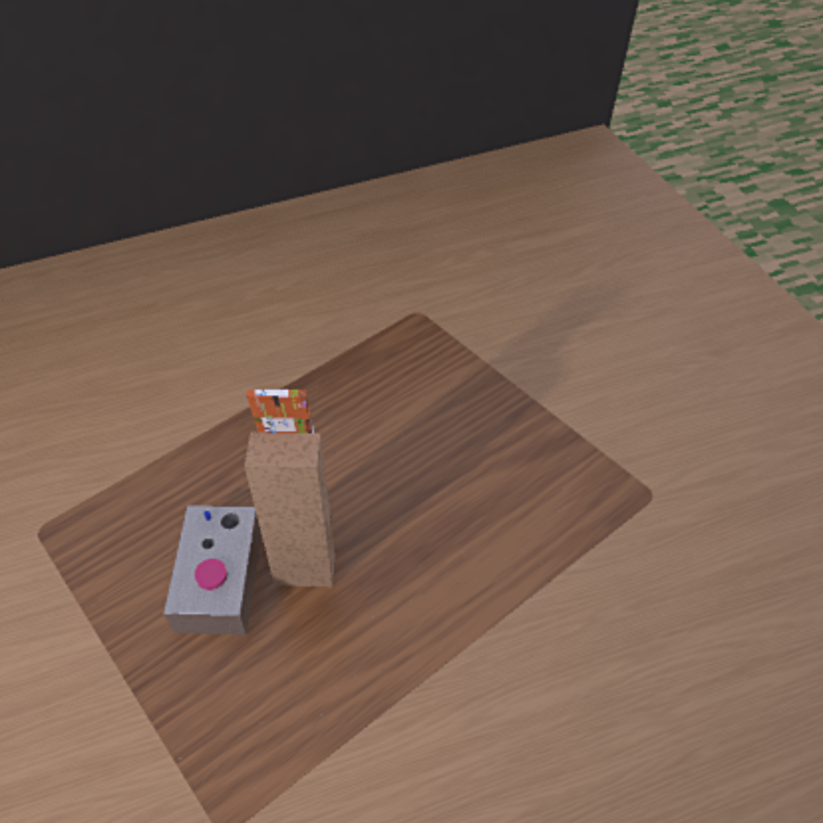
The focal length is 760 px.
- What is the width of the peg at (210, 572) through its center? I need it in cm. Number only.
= 2.9
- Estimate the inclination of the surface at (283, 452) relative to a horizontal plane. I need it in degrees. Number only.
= 0
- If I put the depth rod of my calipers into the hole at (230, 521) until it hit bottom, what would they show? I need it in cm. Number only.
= 1.9
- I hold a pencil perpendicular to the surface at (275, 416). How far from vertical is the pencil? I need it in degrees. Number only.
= 79
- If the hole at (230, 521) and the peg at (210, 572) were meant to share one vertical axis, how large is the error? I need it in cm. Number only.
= 6.0
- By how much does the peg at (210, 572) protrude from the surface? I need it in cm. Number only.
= 0.6
